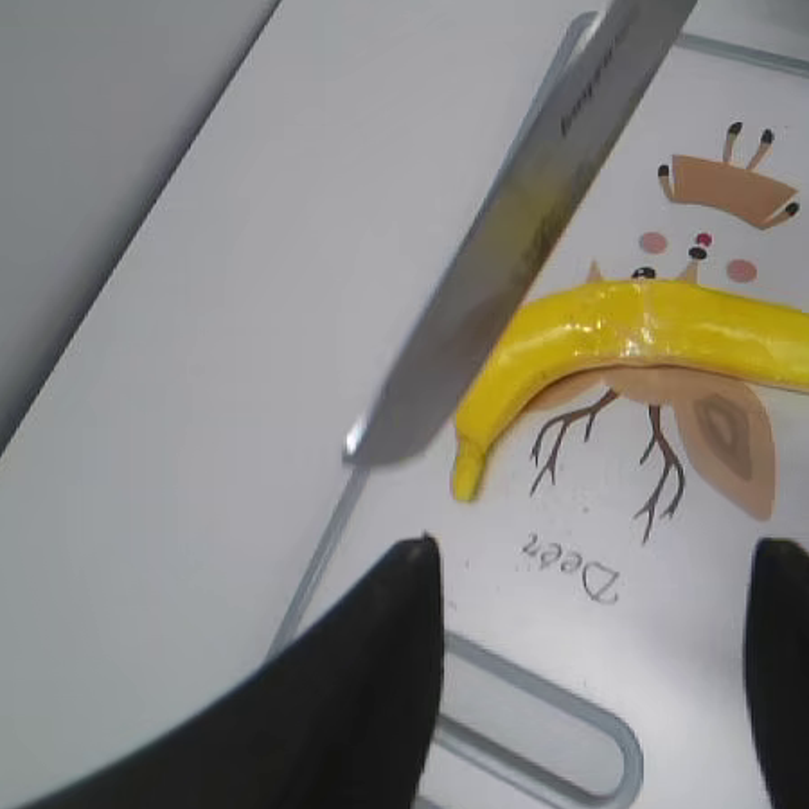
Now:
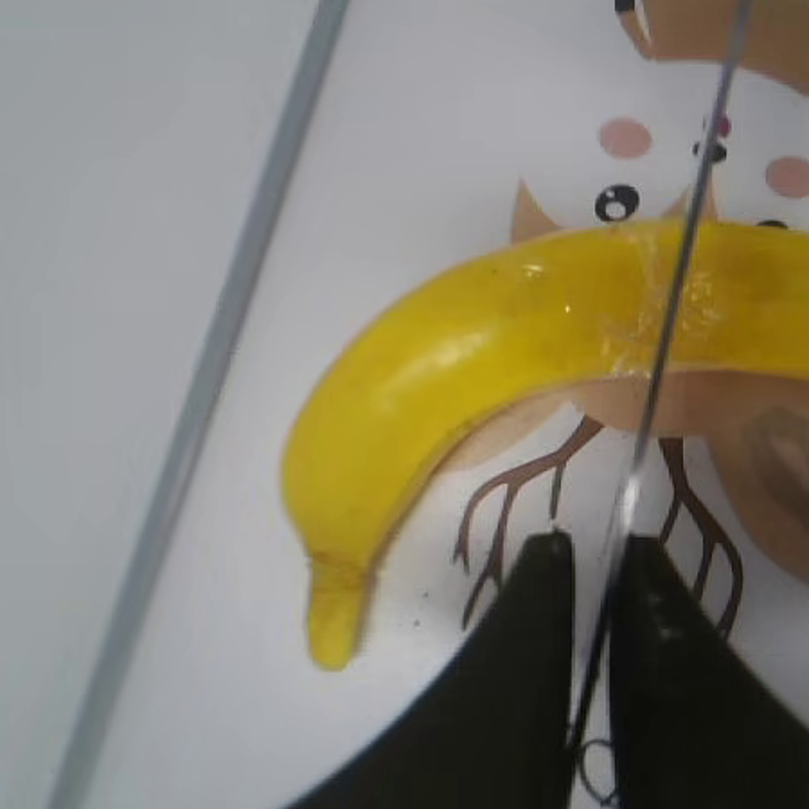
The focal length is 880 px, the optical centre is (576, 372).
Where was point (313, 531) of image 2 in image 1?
[460, 422]
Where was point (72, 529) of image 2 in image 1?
[339, 422]
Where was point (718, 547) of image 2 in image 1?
[672, 467]
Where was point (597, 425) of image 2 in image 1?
[616, 394]
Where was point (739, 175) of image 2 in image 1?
[712, 267]
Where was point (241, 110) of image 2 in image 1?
[454, 216]
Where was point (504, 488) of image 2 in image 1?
[562, 422]
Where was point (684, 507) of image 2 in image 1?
[657, 443]
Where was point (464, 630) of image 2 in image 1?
[531, 496]
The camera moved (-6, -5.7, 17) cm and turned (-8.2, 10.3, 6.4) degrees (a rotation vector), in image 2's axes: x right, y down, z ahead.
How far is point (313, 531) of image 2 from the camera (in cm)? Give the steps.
Match in image 1: (460, 422)
Lens distortion: small
Without the rotation = (460, 422) rotated by (8.2, -10.3, -6.4) degrees = (293, 318)
Parallax in y = 318 - 531 = -213 px
Pixels from centre = 318 - 372 = -54 px
Depth = (focal length · move down - pixels from centre · move ahead) / parallax = (880 · (-5.7) - (-54) · 17) / (-213) = (-5016 - (-918)) / (-213) = -4098 / (-213) = 19.2 cm
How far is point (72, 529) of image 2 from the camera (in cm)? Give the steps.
Match in image 1: (339, 422)
Lens distortion: small
Without the rotation = (339, 422) rotated by (8.2, -10.3, -6.4) degrees = (159, 332)
Parallax in y = 332 - 529 = -197 px
Pixels from centre = 332 - 372 = -40 px
Depth = (focal length · move down - pixels from centre · move ahead) / parallax = (880 · (-5.7) - (-40) · 17) / (-197) = (-5016 - (-680)) / (-197) = -4336 / (-197) = 22.0 cm
